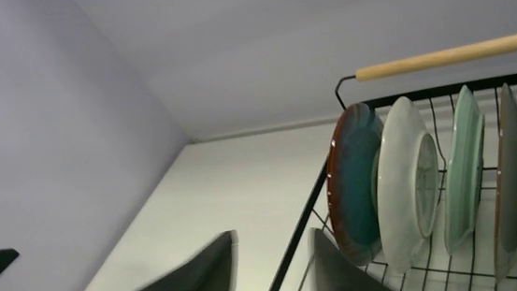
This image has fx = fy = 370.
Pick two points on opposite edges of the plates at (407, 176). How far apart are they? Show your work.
Actual size ≈ 18.8 cm
Edge pixels: (407, 99), (407, 270)
Size in the image = 270 - 99 = 171 px
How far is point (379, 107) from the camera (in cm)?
54.8
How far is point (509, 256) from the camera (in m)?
0.339
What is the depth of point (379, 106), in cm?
53.9
